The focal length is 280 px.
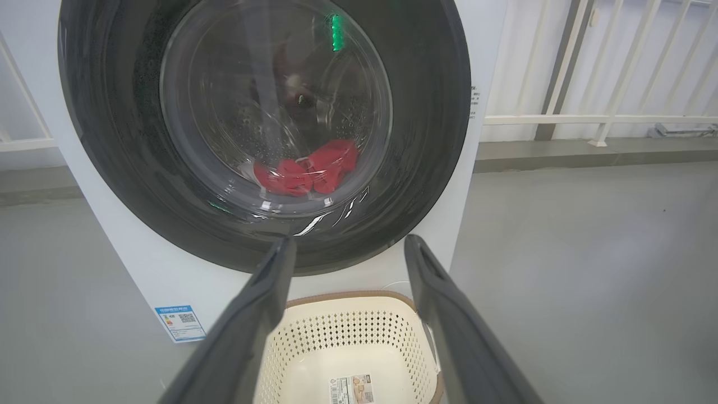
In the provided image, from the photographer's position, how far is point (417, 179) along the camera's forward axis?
1.333 ft

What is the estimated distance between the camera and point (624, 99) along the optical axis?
1460 millimetres

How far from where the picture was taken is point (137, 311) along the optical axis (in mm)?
701

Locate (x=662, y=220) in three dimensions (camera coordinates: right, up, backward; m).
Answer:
(1.226, -0.005, -1.048)

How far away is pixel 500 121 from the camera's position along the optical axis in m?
1.475

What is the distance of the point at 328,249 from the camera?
18.16 inches

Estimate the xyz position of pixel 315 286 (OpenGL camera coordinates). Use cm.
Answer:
(-9.1, -14.0, -56.0)

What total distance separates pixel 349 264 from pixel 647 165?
204.9 centimetres

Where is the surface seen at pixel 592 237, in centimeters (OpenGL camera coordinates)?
(84.4, -6.7, -96.7)

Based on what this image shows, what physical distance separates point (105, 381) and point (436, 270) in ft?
2.636

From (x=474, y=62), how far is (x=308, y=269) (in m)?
0.411

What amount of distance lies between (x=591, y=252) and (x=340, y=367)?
0.905 meters

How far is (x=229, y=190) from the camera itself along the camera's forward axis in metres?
0.447

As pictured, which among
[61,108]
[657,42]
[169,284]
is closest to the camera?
[61,108]

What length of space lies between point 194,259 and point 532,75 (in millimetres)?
1698

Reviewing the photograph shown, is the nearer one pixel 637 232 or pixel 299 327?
pixel 299 327

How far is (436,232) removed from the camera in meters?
0.531

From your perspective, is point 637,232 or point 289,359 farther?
point 637,232

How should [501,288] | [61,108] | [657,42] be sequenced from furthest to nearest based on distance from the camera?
[657,42] → [501,288] → [61,108]

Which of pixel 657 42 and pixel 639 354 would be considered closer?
pixel 639 354

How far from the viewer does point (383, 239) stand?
452 millimetres

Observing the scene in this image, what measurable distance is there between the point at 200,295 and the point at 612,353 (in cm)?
90.5

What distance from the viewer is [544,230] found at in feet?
3.303
